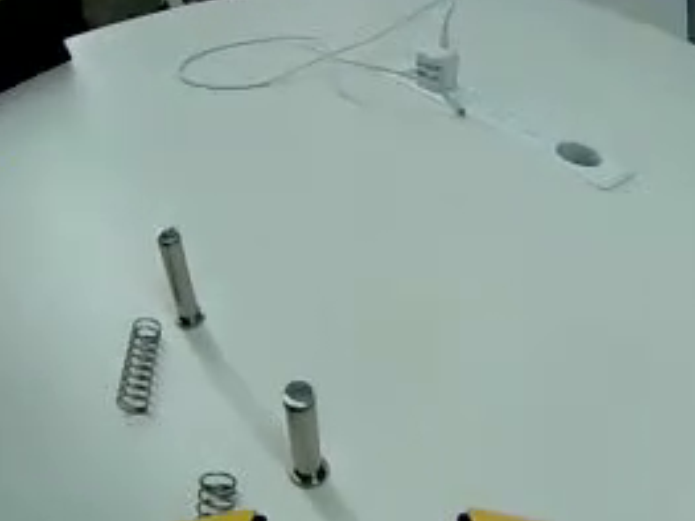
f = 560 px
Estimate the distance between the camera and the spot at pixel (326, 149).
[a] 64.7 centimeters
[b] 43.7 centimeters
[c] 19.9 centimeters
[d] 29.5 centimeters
b
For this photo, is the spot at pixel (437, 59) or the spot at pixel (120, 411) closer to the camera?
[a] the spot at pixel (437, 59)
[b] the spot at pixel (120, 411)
b
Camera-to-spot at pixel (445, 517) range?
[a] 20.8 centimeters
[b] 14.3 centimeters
a
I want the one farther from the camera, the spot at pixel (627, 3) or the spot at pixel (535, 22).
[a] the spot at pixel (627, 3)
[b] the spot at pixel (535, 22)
a
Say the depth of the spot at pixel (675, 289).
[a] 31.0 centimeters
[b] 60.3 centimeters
a
